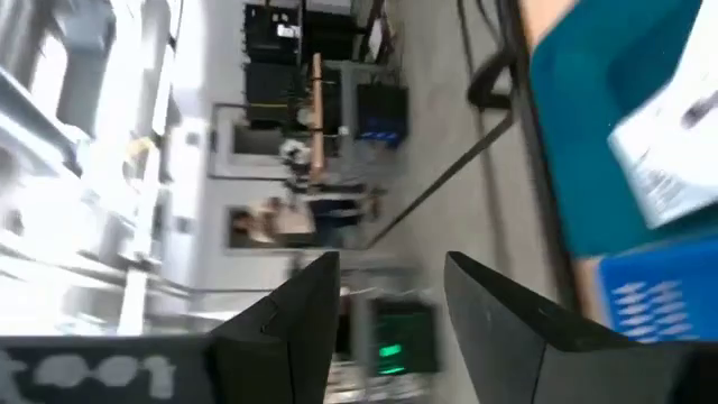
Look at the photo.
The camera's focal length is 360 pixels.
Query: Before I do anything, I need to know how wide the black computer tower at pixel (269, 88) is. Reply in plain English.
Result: Around 53.4 cm, I'd say.
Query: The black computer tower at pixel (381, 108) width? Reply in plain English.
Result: 45.9 cm or so.
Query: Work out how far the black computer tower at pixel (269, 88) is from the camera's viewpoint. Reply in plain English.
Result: About 404.8 cm from the camera.
